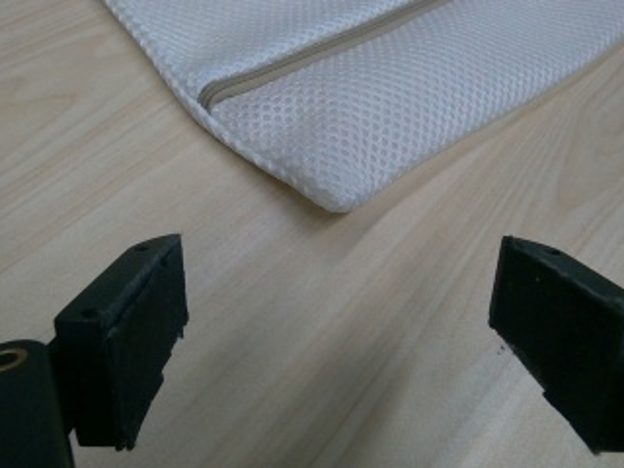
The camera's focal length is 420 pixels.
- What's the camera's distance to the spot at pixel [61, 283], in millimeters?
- 127 millimeters
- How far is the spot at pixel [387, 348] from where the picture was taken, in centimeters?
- 12.9 centimeters
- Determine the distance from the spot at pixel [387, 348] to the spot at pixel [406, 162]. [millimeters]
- 70 millimeters
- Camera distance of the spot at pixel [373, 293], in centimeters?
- 13.7 centimeters
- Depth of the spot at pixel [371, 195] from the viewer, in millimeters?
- 152 millimeters
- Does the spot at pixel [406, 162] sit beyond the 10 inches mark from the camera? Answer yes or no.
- no
